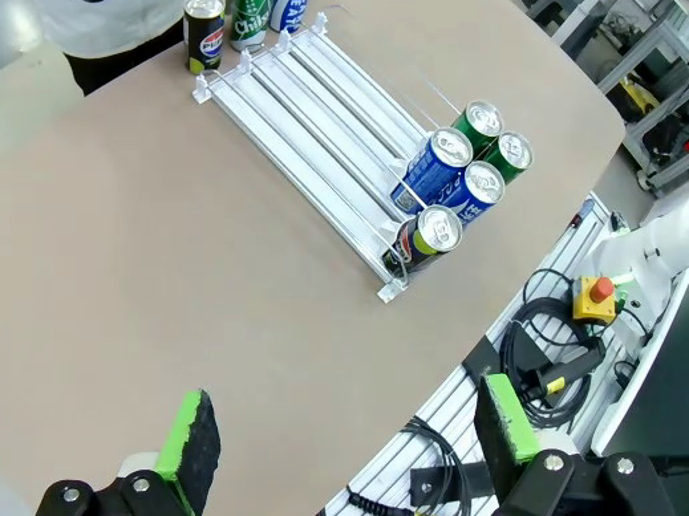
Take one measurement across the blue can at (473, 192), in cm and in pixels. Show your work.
True size ≈ 4.7 cm
Edges: (458, 176), (488, 207)
Apparent size = √((488 - 458)² + (207 - 176)²) = 43 px
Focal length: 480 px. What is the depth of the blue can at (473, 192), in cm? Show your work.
Depth = focal length × true size / apparent size = 480 × 4.7 / 43 = 52.5 cm
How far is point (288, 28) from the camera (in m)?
0.680
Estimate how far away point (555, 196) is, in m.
0.706
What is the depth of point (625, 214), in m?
1.926
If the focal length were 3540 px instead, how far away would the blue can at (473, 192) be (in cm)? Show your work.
Depth = focal length × true size / apparent size = 3540 × 4.7 / 43 = 386.9 cm
